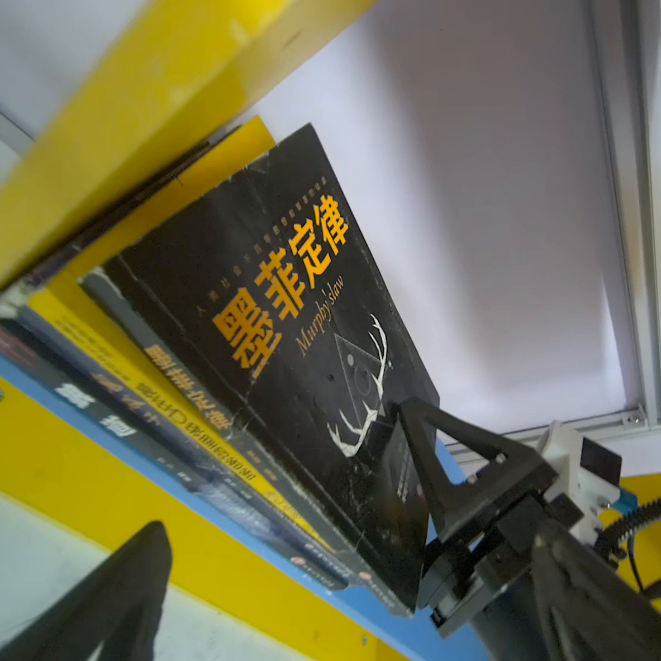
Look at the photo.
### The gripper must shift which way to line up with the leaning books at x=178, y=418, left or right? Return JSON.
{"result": "left"}

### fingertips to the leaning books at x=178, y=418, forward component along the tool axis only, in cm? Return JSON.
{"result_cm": 4.9}

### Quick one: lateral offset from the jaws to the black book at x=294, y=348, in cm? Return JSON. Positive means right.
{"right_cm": -2.6}

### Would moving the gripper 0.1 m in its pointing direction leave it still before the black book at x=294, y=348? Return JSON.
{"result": false}

